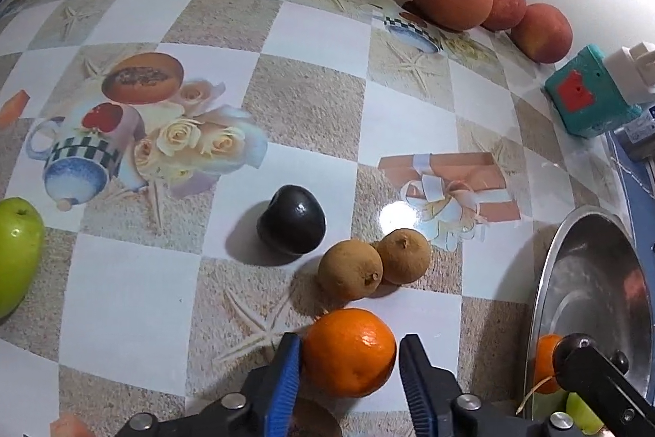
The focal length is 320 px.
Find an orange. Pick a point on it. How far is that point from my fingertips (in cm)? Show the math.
Where the fingertips would meet: at (346, 340), depth ~ 13.1 cm
Orange: at (348, 353), depth ~ 10.8 cm
Forward = object depth - fingertip depth = 10.8 - 13.1 = -2.3 cm
Right of the fingertips ~ 0.1 cm
Down from the fingertips ~ -0.1 cm
Straight-line distance = sqrt(forward**2 + right**2 + down**2) = sqrt((-2.3)**2 + 0.1**2 + (-0.1)**2) = 2.3 cm
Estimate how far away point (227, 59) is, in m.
0.148
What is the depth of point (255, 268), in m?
0.134
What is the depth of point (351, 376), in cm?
10.8
